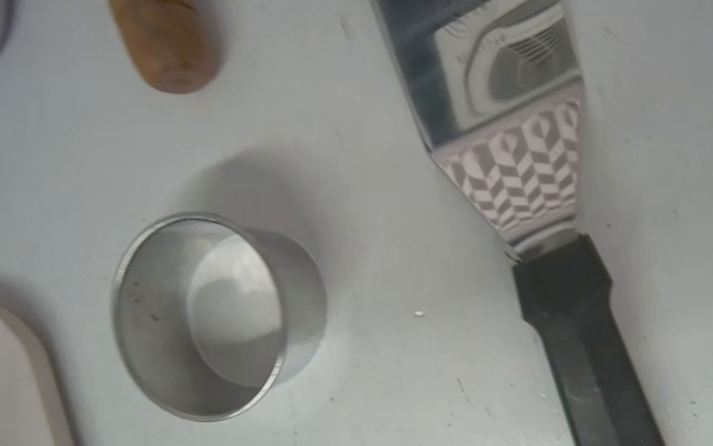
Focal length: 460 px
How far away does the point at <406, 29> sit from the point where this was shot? I'd say 17.6 centimeters.
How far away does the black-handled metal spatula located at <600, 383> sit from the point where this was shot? I'd say 13.7 centimeters.
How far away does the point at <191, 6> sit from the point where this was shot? I'd say 20.0 centimeters.
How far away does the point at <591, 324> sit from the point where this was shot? I'd say 14.0 centimeters.
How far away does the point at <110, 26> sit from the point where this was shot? I'd say 22.2 centimeters.
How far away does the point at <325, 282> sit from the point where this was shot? I'd say 18.9 centimeters.
